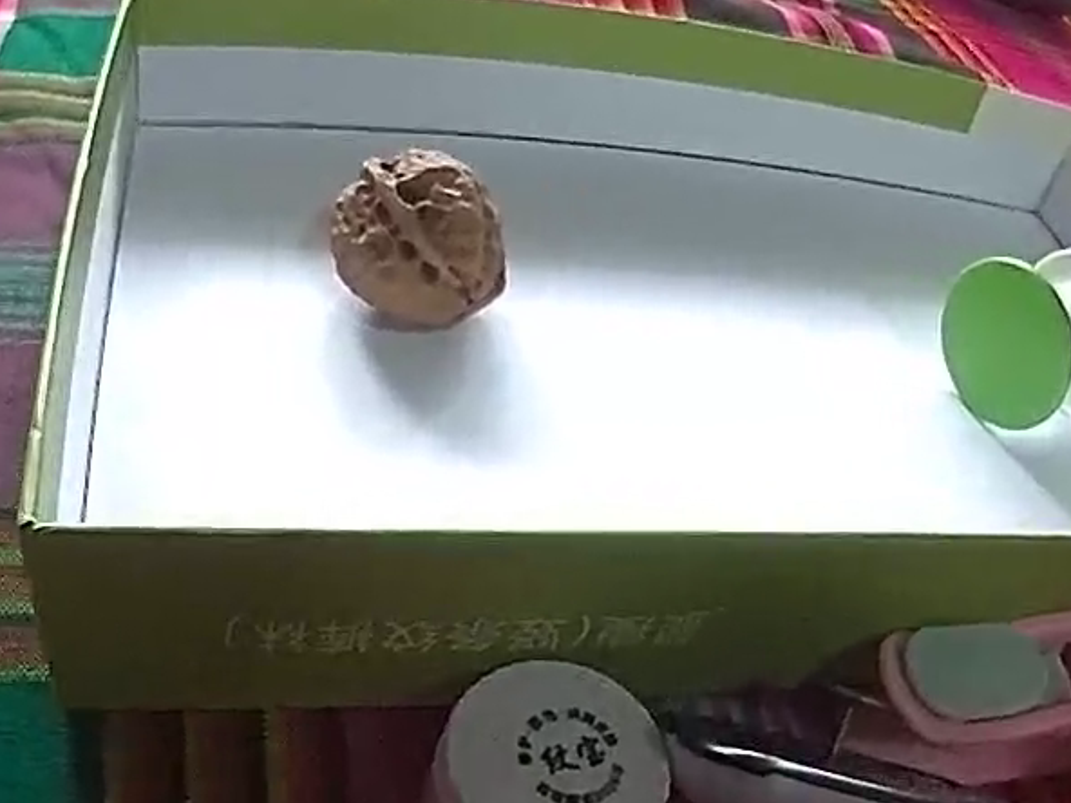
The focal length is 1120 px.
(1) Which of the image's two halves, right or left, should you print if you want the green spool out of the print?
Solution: left
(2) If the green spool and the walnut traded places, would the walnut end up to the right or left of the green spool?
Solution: right
